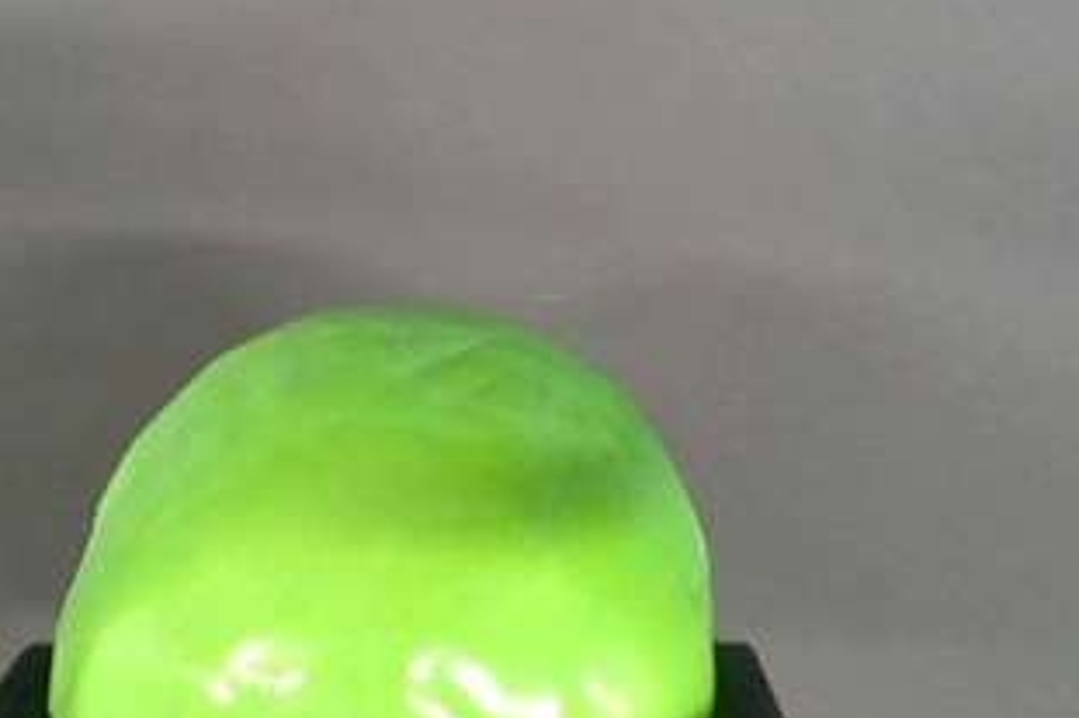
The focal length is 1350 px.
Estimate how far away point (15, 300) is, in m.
0.265
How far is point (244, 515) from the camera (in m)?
0.130
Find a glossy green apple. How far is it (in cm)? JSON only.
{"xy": [383, 688], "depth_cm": 12.1}
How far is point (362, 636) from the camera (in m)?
0.122
